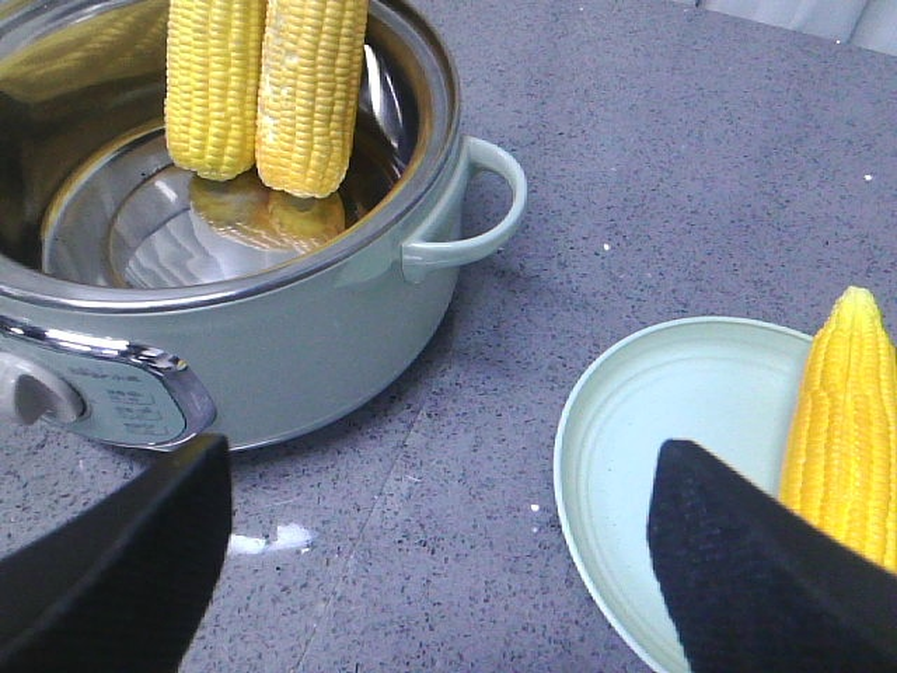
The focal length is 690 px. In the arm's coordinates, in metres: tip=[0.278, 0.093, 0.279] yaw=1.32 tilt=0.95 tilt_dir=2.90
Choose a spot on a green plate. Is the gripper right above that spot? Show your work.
Green plate: at (711, 382)
Going straight down, the gripper lands at: (438, 659)
Gap right in the image ≈ 0.143 m
Gap up in the image ≈ 0.135 m
Image right, in the arm's axes = (cos(yaw), sin(yaw)) = (cos(1.32), sin(1.32)) = (0.248, 0.969)
Image up, in the arm's axes = (-sin(yaw), cos(yaw)) = (-0.969, 0.248)
Move = gap right × image right + gap up × image up = 0.143 × (0.248, 0.969) + 0.135 × (-0.969, 0.248) = (-0.095, 0.172) m
New position = tip + move = (0.278, 0.093) + (-0.095, 0.172) = (0.183, 0.265) m
Distance to move = √((-0.095)² + 0.172²) = 0.196 m
Lined up (within 0.02 m)? 0.196 ≥ 0.02, so no
